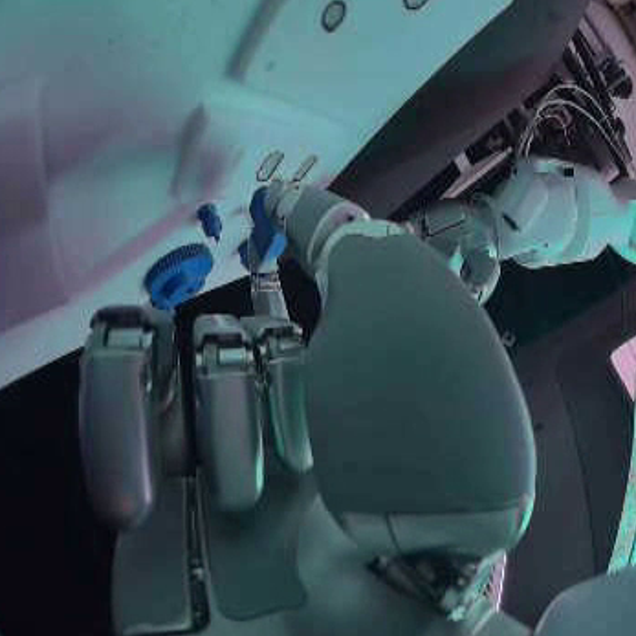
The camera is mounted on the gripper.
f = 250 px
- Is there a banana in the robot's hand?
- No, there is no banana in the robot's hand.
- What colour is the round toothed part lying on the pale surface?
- The round toothed part is blue.
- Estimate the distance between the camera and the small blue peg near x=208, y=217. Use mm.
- It's roughly 147 millimetres from the lens.
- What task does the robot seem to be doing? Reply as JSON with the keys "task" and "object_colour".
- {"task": "picking up or handling small plastic parts", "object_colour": "blue"}
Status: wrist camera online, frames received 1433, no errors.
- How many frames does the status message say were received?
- The status message says 1433 frames were received.
